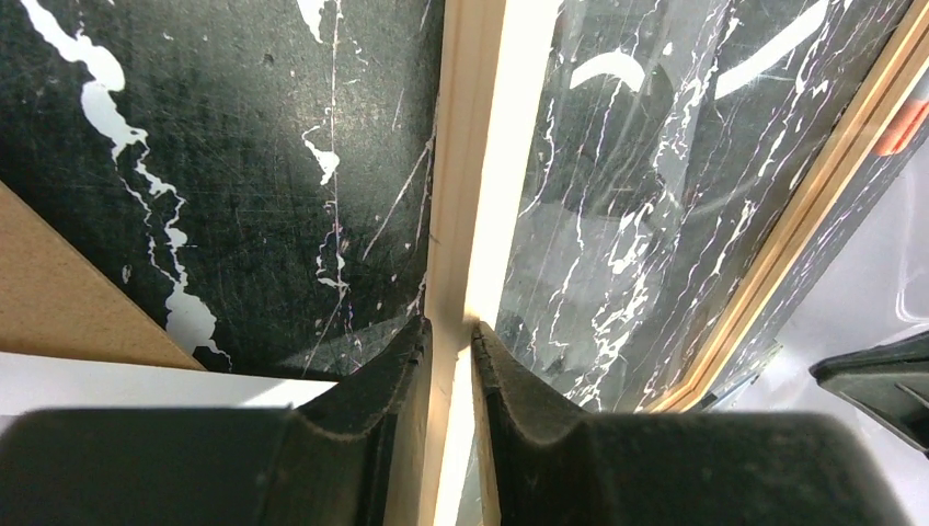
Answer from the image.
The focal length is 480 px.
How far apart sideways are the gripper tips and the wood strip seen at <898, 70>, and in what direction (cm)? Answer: 28.5 right
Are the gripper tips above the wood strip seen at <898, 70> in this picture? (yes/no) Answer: No
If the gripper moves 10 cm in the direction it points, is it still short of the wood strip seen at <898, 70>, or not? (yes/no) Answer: Yes
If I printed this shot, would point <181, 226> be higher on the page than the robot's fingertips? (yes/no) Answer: Yes
